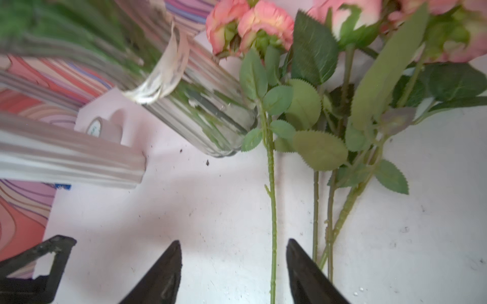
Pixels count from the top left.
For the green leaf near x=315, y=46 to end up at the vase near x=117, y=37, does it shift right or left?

left

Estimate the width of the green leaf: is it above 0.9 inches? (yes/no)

Yes

